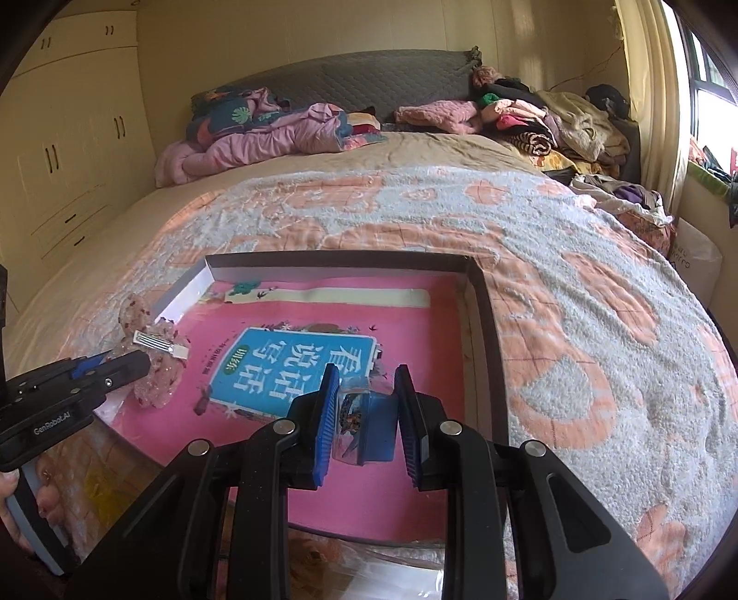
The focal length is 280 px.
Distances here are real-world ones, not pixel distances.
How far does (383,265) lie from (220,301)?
0.588 feet

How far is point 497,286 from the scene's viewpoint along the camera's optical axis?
0.833 ft

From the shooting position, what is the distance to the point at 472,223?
376 millimetres

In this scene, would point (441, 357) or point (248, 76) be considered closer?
point (441, 357)

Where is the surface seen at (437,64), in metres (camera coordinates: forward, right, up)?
(1.308, 0.463, 1.547)

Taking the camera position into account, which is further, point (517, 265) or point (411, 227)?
point (411, 227)

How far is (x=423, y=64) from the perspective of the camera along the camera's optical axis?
4.344 ft

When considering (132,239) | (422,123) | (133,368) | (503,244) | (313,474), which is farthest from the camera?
(422,123)

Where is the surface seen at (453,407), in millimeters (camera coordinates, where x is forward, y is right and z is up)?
(167, 56, -67)

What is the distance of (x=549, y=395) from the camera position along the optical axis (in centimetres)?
15.7

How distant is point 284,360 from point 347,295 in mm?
89

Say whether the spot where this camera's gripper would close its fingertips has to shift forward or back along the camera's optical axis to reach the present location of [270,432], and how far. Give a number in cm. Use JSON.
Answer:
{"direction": "back", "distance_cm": 6.0}

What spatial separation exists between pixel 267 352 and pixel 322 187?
1.462 feet

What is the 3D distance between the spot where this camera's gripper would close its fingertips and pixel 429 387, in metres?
0.069

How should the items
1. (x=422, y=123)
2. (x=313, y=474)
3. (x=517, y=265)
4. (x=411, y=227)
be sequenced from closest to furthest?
(x=313, y=474) < (x=517, y=265) < (x=411, y=227) < (x=422, y=123)

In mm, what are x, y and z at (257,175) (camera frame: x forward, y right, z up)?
(868, -383, 448)

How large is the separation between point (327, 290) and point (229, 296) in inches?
4.51

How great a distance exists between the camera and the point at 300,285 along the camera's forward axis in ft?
0.938

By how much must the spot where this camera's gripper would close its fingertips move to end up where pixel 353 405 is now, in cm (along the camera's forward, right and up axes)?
(-2.6, -0.6, -0.3)

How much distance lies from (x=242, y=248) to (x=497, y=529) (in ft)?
1.372

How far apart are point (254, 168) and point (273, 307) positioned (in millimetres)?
970

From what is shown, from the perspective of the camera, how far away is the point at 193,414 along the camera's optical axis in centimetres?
17.2

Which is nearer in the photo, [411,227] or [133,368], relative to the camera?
[133,368]

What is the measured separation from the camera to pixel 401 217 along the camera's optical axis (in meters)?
0.409

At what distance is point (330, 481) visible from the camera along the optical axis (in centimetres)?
13.6

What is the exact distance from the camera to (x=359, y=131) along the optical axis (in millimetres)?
1318

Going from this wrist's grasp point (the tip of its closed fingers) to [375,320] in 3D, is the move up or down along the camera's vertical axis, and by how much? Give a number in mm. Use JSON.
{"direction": "up", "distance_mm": 22}
